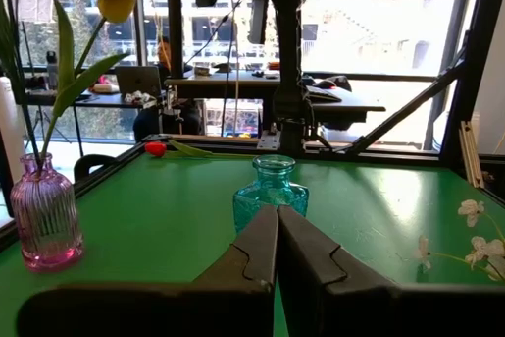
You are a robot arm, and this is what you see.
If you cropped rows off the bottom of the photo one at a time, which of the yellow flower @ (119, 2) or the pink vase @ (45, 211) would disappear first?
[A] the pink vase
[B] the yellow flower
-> [A]
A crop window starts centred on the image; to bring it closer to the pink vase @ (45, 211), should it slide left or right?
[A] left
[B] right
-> [A]
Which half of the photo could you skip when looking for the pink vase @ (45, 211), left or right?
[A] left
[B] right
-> [B]
